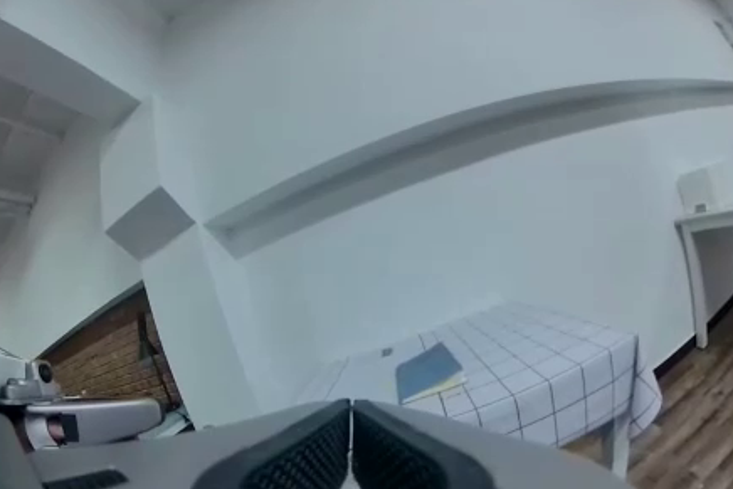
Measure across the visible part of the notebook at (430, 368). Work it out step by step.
Physical size ≈ 15.0 cm
Edge pixels: (397, 381), (456, 359)
Apparent size = sqrt((456 - 397)^2 + (381 - 359)^2) = 63 px
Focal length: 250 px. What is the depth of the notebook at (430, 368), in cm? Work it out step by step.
Depth = focal length * physical size / apparent size = 250 * 15.0 / 63 = 59.5 cm
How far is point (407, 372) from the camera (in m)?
0.62
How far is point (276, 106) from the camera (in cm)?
87.6
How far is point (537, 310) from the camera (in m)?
0.70
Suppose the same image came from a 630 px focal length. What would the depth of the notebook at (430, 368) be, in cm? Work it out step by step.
Depth = focal length * physical size / apparent size = 630 * 15.0 / 63 = 150.0 cm
